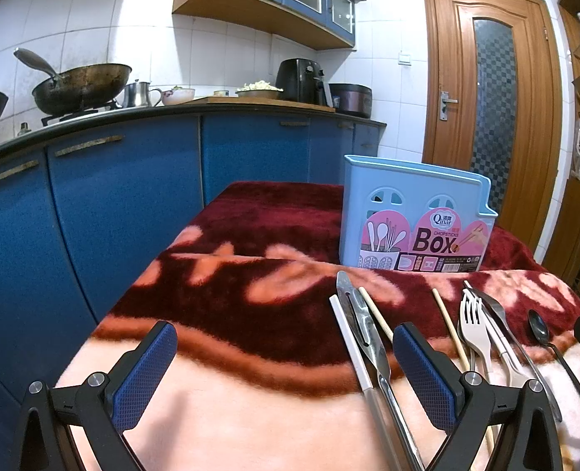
Of point column 344, row 223 and point column 245, row 336, the one with the larger depth is point column 344, row 223.
Of point column 324, row 174 and point column 271, row 115, the camera is farther from point column 324, row 174.
Point column 346, row 363 is at a depth of 149 millimetres.
